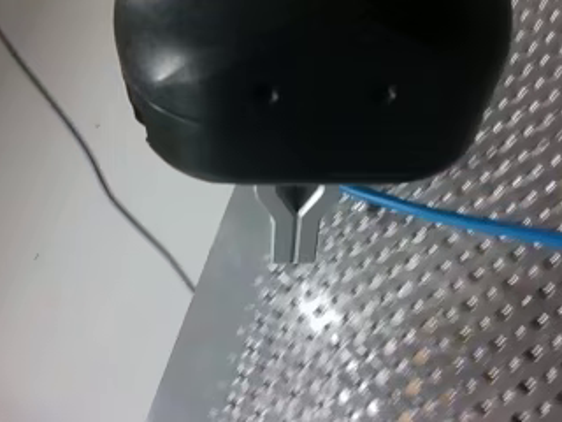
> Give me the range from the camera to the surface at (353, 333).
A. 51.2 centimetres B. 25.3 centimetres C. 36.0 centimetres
C. 36.0 centimetres
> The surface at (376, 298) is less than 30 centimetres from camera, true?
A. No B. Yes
A. No
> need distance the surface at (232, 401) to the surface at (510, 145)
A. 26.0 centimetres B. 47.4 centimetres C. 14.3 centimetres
A. 26.0 centimetres
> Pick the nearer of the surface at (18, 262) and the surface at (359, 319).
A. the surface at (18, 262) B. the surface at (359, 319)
B. the surface at (359, 319)
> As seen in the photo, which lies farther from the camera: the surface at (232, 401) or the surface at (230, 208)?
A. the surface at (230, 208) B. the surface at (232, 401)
A. the surface at (230, 208)
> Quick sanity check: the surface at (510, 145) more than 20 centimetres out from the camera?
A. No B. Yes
B. Yes
